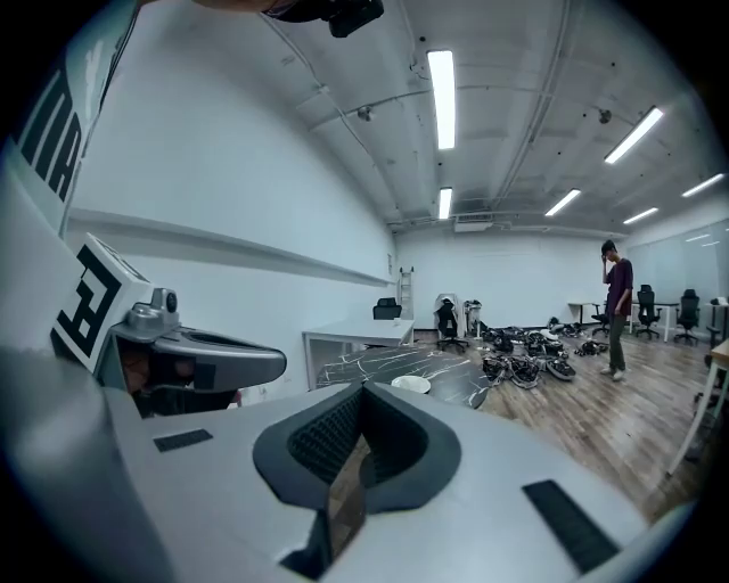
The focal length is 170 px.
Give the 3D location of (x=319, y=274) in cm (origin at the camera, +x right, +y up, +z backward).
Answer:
(-55.0, 23.9, -197.3)

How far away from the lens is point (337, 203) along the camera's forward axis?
2.098 metres

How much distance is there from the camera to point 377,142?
2.050 metres

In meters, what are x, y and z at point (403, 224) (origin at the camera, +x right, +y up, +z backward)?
(1.043, 1.961, -4.520)

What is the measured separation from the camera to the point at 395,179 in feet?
9.554

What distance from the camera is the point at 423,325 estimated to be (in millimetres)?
4802

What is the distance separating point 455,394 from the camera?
21.29 inches

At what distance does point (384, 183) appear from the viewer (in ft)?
8.970

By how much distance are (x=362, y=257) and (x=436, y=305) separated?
1.585 metres

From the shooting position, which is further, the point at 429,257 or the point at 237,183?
the point at 429,257

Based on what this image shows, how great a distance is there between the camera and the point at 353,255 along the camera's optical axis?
2502mm

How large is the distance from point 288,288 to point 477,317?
3798 millimetres

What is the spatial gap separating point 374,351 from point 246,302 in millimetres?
991

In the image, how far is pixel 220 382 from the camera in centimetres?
9.6

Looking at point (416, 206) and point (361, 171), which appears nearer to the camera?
point (361, 171)

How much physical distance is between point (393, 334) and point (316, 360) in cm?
97.4

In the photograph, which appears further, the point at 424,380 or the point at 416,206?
the point at 416,206
